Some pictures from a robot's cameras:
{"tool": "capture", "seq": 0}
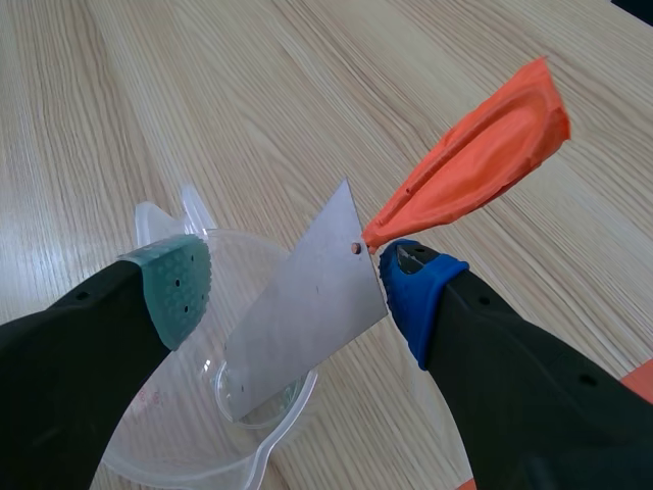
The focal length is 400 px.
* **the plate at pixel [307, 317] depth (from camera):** 13.8 cm
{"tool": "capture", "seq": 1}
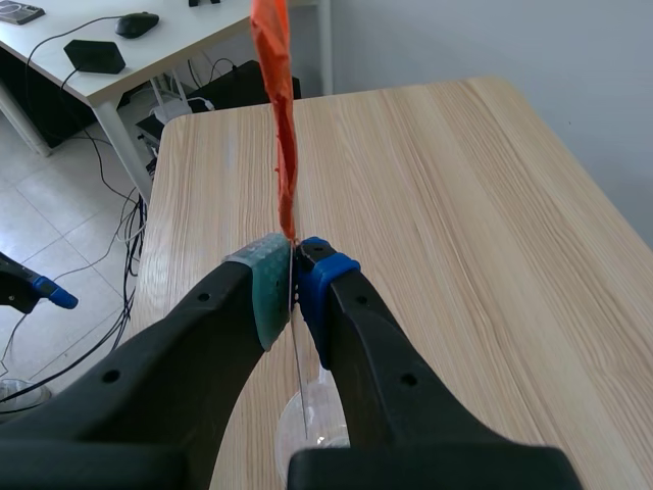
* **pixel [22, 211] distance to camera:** 164.4 cm
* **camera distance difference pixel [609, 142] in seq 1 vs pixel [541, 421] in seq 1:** 53.1 cm
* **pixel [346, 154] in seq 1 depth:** 60.3 cm
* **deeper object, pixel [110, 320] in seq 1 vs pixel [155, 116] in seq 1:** pixel [110, 320] in seq 1
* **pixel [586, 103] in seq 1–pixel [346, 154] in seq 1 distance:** 64.5 cm
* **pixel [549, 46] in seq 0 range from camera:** 32.7 cm
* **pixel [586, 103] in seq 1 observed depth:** 88.8 cm
